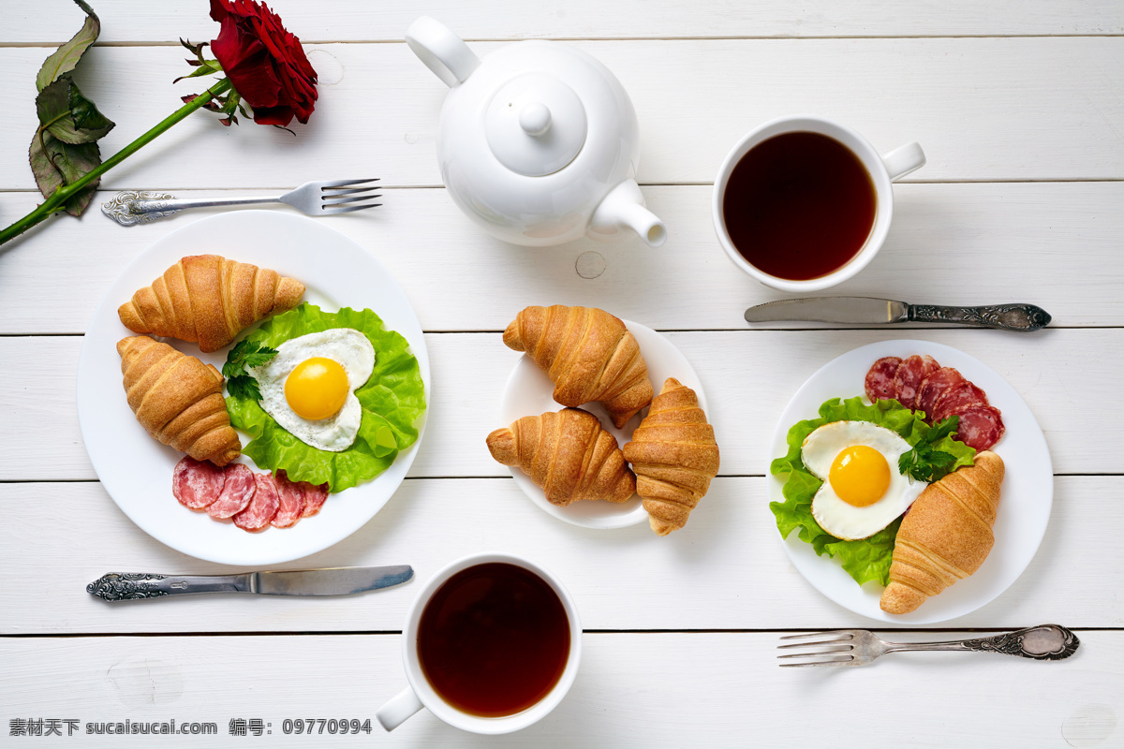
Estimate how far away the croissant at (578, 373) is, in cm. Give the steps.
Endpoints: (528, 306), (629, 419)
True span: about 9.6 cm
Span in pixels = sqrt((629 - 528)^2 + (419 - 306)^2) = 152 px
Focal length: about 1500 px
Depth = focal length * true span / span in pixels = 1500 * 9.6 / 152 = 94.7 cm
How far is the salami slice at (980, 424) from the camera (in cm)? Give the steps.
Endpoints: (957, 429), (1004, 429)
True span: about 3.1 cm
Span in pixels = 1004 - 957 = 47 px
Depth = focal length * true span / span in pixels = 1500 * 3.1 / 47 = 98.9 cm
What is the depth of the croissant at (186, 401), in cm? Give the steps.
Endpoints: (117, 343), (239, 455)
True span: about 10.6 cm
Span in pixels = sqrt((239 - 117)^2 + (455 - 343)^2) = 166 px
Depth = focal length * true span / span in pixels = 1500 * 10.6 / 166 = 95.8 cm
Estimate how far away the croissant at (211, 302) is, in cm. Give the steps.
Endpoints: (118, 313), (304, 287)
True span: about 12.1 cm
Span in pixels = sqrt((304 - 118)^2 + (313 - 287)^2) = 188 px
Depth = focal length * true span / span in pixels = 1500 * 12.1 / 188 = 96.5 cm
